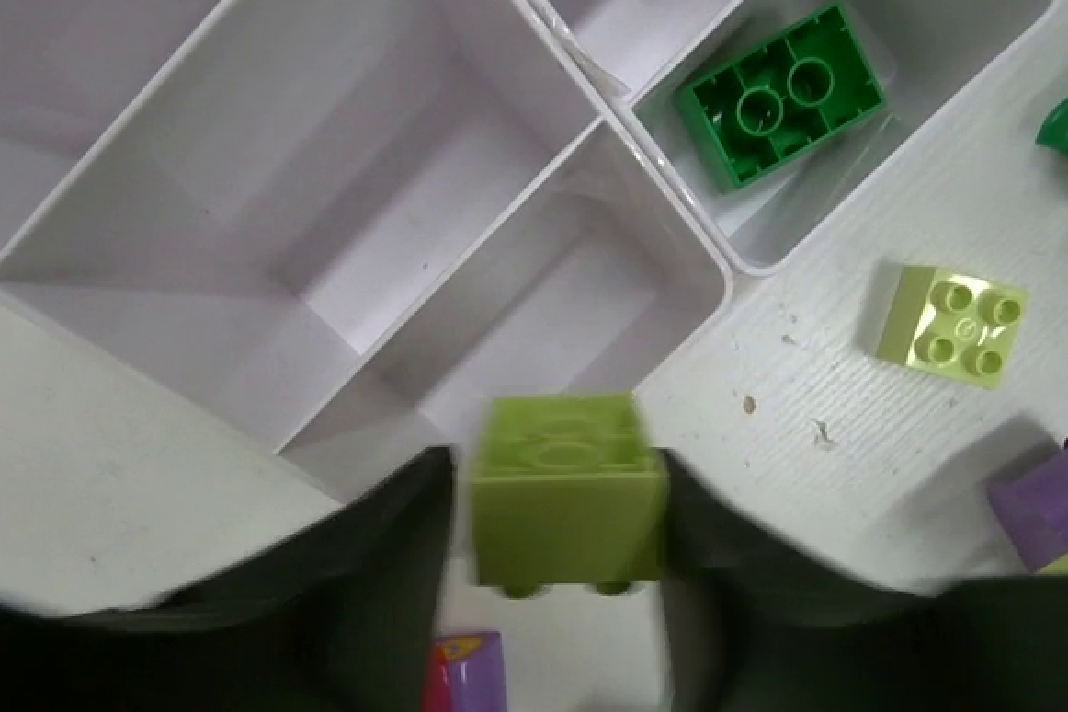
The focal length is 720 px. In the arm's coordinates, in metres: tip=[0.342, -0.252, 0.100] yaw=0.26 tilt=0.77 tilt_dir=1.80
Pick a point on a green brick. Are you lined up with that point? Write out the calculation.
Green brick: pixel (565, 473)
Where the gripper would land if it went straight down: (545, 461)
Gap right in the image ~ 0.003 m
Gap up in the image ~ 0.005 m
Image right, in the arm's axes = (cos(yaw), sin(yaw)) = (cos(0.26), sin(0.26)) = (0.966, 0.257)
Image up, in the arm's axes = (-sin(yaw), cos(yaw)) = (-0.257, 0.966)
Move = gap right * image right + gap up * image up = 0.003 * (0.966, 0.257) + 0.005 * (-0.257, 0.966) = (0.002, 0.006) m
Target = tip + move = (0.342, -0.252) + (0.002, 0.006) = (0.344, -0.246) m
Length of the move = sqrt(0.002**2 + 0.006**2) = 0.006 m
Lined up (within 0.02 m)? 0.006 < 0.02, so yes
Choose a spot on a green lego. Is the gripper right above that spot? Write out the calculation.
Green lego: pixel (802, 87)
Where the gripper would land if it went straight down: (545, 461)
Gap right in the image ~ 0.073 m
Gap up in the image ~ 0.092 m
Image right, in the arm's axes = (cos(yaw), sin(yaw)) = (cos(0.26), sin(0.26)) = (0.966, 0.257)
Image up, in the arm's axes = (-sin(yaw), cos(yaw)) = (-0.257, 0.966)
Move = gap right * image right + gap up * image up = 0.073 * (0.966, 0.257) + 0.092 * (-0.257, 0.966) = (0.047, 0.108) m
Target = tip + move = (0.342, -0.252) + (0.047, 0.108) = (0.389, -0.144) m
Length of the move = sqrt(0.047**2 + 0.108**2) = 0.118 m
Lined up (within 0.02 m)? 0.118 >= 0.02, so no
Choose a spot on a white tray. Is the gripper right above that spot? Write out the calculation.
White tray: pixel (377, 212)
Where the gripper would land if it went straight down: (545, 461)
Gap right in the image ~ -0.051 m
Gap up in the image ~ 0.060 m
Image right, in the arm's axes = (cos(yaw), sin(yaw)) = (cos(0.26), sin(0.26)) = (0.966, 0.257)
Image up, in the arm's axes = (-sin(yaw), cos(yaw)) = (-0.257, 0.966)
Move = gap right * image right + gap up * image up = -0.051 * (0.966, 0.257) + 0.060 * (-0.257, 0.966) = (-0.065, 0.045) m
Target = tip + move = (0.342, -0.252) + (-0.065, 0.045) = (0.277, -0.207) m
Length of the move = sqrt((-0.065)**2 + 0.045**2) = 0.079 m
Lined up (within 0.02 m)? 0.079 >= 0.02, so no
